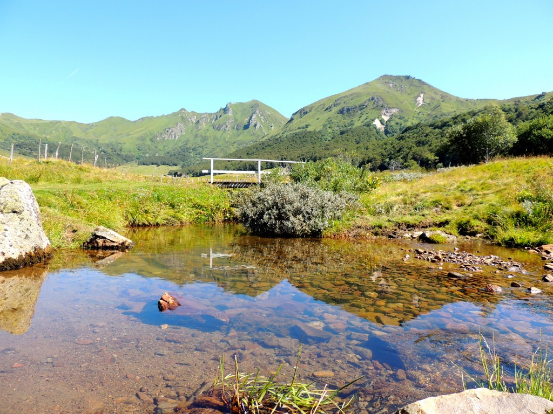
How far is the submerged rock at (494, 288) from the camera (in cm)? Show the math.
Endpoints: (484, 287), (502, 290)
Actual size ≈ 36.4 cm
Apparent size = √((502 − 484)² + (290 − 287)²) = 18 px
Focal length ≈ 320 px
Distance from the camera = focal length × actual size ÷ apparent size = 320 × 36.4 ÷ 18 = 647.1 cm
